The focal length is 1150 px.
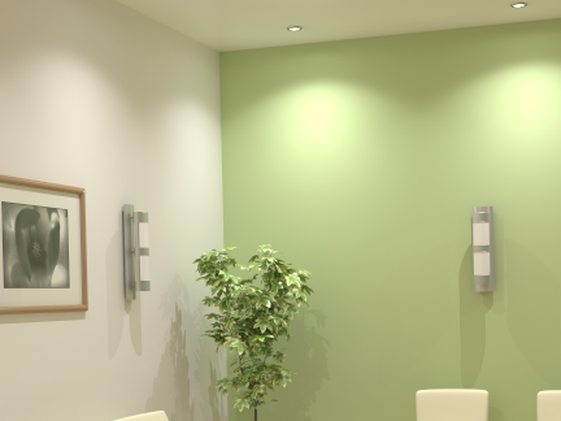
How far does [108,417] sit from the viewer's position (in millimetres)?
6717

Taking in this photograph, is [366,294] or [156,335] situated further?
[366,294]

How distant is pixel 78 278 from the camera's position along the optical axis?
648 cm

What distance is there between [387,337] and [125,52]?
2672 mm

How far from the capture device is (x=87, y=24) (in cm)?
677

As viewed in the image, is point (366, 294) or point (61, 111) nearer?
point (61, 111)

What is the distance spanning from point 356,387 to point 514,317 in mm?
1226

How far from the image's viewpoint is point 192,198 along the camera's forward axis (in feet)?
26.4

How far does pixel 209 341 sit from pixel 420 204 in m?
1.78

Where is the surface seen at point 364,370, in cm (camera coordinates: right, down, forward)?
(60, 114, 812)

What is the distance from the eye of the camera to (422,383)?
7973mm

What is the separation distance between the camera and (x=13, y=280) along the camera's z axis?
231 inches

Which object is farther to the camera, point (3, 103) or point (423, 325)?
point (423, 325)

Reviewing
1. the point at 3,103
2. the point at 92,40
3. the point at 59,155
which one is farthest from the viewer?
the point at 92,40

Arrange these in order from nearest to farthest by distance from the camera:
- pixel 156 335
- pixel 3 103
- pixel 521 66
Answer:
pixel 3 103
pixel 156 335
pixel 521 66

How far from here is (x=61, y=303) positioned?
20.6ft

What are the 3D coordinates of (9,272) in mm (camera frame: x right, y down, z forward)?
(-1372, 314, 5833)

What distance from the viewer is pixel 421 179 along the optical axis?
8.07 m

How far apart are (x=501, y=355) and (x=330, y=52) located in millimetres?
2464

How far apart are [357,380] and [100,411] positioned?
219 cm

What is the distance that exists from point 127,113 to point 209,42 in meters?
1.34

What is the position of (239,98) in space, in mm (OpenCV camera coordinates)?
(-300, -817, 8565)

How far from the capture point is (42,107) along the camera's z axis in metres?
6.23
